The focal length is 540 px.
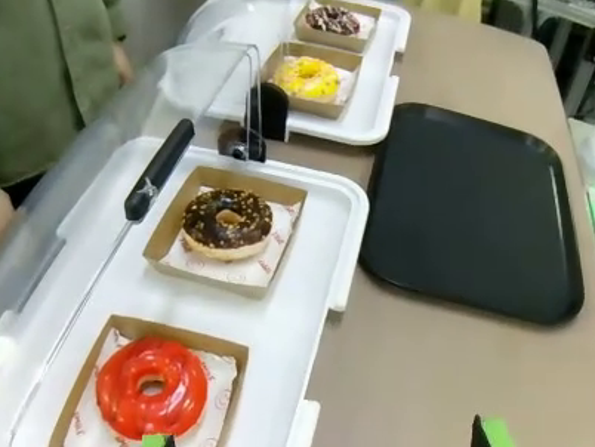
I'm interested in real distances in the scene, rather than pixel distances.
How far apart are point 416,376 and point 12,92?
559mm

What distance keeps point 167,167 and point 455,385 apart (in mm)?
323

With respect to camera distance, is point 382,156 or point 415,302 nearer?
point 415,302

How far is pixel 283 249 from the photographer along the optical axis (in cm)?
54.8

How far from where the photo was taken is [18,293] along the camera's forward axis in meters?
0.29

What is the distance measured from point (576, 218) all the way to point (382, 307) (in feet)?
1.05

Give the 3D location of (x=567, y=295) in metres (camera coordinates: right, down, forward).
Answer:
(0.309, 0.076, 0.556)

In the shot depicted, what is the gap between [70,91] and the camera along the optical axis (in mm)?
673

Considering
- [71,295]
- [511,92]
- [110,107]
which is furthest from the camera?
[511,92]

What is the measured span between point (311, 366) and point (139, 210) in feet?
0.73

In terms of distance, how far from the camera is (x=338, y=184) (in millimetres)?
606

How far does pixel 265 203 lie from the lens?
55.5cm

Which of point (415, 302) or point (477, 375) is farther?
point (415, 302)

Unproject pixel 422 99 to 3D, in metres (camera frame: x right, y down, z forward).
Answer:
(0.191, -0.192, 0.797)

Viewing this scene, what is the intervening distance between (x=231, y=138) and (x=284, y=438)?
0.34 metres

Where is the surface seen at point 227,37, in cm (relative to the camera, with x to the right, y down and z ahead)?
(-7.8, -21.1, 58.1)

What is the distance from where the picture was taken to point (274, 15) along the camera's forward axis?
1.937ft

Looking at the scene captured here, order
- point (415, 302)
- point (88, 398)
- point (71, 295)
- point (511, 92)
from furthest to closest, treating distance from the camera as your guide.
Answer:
point (511, 92), point (415, 302), point (88, 398), point (71, 295)

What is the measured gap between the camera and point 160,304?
493 millimetres

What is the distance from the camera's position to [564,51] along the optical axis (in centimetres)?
200.4

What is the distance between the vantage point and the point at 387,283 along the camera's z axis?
0.54m

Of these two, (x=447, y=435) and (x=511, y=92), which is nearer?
(x=447, y=435)

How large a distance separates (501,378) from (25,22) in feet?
2.13
